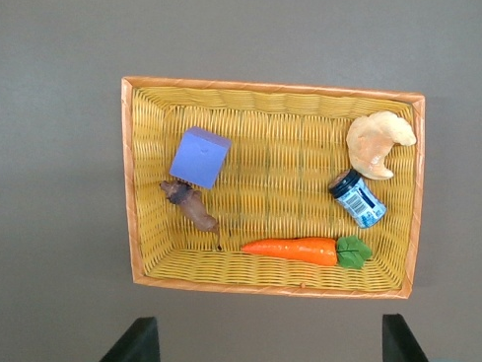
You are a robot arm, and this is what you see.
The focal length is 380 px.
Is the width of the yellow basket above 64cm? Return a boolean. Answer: false
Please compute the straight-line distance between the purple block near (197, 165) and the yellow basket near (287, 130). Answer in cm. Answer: 13.9cm
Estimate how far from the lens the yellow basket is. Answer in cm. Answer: 55.6cm
